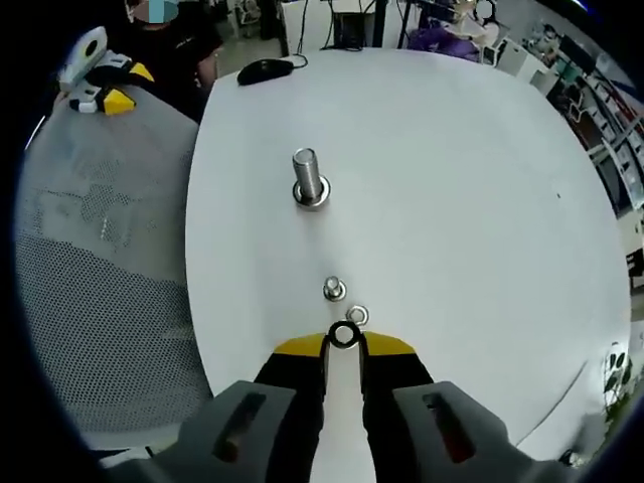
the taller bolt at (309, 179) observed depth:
17.3 cm.
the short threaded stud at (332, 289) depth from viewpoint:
18.1 cm.
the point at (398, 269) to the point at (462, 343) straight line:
10.6 cm.
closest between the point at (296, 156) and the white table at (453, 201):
The point at (296, 156).
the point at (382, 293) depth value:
18.8 cm.
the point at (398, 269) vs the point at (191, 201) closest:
The point at (398, 269).
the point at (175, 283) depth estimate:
20.3 cm.
